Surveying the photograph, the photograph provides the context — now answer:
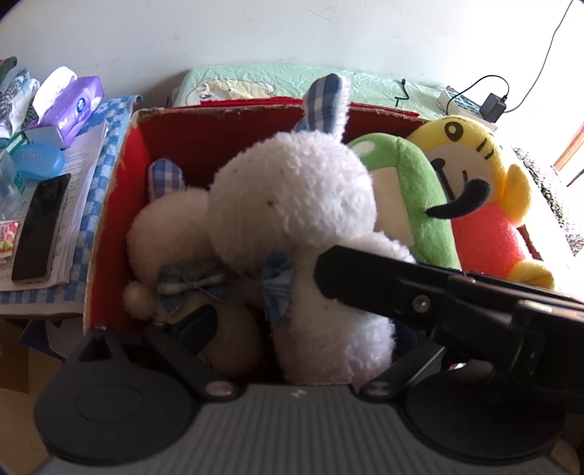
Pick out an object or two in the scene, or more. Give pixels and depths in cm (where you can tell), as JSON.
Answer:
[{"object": "blue case", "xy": [37, 161]}, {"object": "black phone", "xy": [40, 227]}, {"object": "red cardboard box", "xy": [203, 139], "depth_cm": 18.6}, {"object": "cream rabbit", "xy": [172, 227], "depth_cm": 13.2}, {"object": "green plush", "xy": [413, 193], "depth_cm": 12.5}, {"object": "purple tissue pack", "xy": [69, 105]}]

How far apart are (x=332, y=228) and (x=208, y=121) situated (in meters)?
0.140

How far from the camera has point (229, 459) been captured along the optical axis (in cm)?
3.6

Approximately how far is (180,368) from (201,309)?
0.060 m

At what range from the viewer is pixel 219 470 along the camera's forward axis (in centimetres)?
3.3

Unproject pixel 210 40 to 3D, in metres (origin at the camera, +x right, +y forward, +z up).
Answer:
(-0.177, 0.405, 0.399)

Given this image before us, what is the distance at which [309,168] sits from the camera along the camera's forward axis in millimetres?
88

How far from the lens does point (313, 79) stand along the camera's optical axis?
467 mm

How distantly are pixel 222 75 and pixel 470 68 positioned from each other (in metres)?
0.640

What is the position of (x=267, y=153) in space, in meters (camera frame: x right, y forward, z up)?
(-0.012, 0.092, 0.032)

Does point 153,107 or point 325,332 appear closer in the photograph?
point 325,332

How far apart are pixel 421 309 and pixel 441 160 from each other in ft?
0.494

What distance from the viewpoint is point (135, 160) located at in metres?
0.154

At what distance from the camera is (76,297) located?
0.209m

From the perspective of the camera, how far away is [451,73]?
53.9cm

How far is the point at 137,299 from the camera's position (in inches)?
5.04

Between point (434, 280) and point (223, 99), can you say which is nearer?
point (434, 280)

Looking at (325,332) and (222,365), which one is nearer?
(325,332)
